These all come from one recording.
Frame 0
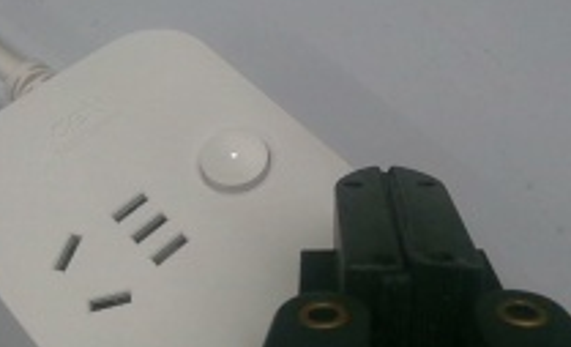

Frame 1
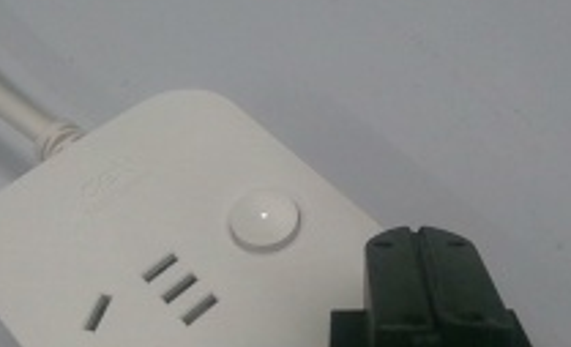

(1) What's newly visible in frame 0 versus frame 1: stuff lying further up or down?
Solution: Down.
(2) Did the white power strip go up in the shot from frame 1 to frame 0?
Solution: Yes.
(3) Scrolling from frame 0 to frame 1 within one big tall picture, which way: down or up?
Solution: Up.
